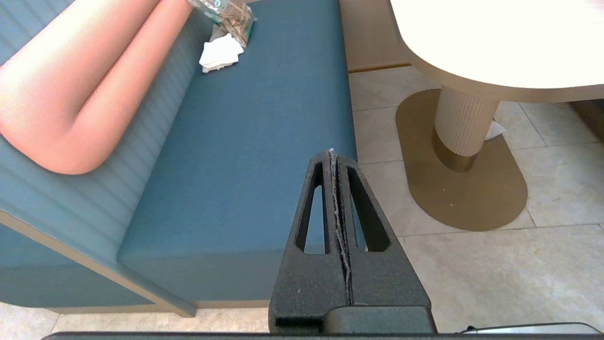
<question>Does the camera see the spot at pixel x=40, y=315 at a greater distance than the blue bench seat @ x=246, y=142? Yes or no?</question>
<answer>Yes.</answer>
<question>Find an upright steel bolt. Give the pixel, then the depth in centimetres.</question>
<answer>Upright steel bolt not visible.</answer>
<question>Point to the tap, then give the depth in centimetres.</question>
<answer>Tap not found.</answer>
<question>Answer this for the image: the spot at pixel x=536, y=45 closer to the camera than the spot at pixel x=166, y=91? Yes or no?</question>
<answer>Yes.</answer>
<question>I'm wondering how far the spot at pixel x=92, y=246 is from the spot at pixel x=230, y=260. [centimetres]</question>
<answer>26.7</answer>
